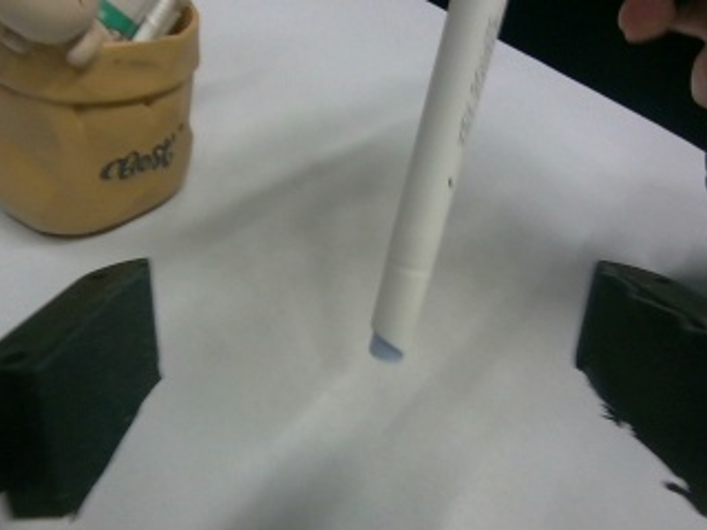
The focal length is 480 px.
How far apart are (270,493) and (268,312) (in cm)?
6.9

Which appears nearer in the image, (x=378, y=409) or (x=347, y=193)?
(x=378, y=409)

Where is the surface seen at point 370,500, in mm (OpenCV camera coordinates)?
(5, 75, 153)

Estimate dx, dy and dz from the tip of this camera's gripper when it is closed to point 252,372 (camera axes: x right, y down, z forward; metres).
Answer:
(-0.038, 0.031, 0.056)

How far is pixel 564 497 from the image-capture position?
0.17 m

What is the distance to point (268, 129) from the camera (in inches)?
10.85

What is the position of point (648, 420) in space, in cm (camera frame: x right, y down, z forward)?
(4.5, 2.4, 7.7)

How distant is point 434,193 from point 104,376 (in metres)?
0.09

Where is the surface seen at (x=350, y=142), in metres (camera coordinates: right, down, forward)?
(-0.002, -0.074, 0.291)

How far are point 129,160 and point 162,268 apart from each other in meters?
0.04

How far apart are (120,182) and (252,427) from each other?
0.10 metres

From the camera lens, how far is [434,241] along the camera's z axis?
0.13 metres

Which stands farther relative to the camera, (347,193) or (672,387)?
(347,193)

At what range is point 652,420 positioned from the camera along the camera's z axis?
2.98 inches

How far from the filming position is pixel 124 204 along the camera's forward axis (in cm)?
18.5

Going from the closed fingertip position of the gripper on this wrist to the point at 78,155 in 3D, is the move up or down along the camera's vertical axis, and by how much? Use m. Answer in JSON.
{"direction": "up", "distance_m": 0.045}

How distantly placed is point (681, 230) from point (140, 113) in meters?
0.35

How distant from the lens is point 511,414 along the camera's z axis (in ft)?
0.63

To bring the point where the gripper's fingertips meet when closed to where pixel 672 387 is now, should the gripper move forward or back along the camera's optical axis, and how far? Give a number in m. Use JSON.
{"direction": "back", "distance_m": 0.042}

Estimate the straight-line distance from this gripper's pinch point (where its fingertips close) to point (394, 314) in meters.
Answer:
0.02

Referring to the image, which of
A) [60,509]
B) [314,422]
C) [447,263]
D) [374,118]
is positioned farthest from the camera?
[374,118]

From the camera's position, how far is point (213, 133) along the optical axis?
25.7cm

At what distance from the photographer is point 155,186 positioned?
193mm

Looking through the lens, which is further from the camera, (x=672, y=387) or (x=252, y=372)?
(x=252, y=372)

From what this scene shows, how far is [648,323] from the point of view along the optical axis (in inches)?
2.99

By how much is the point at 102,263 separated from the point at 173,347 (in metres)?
0.05

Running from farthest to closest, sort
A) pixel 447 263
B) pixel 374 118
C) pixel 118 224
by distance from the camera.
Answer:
pixel 374 118 → pixel 447 263 → pixel 118 224
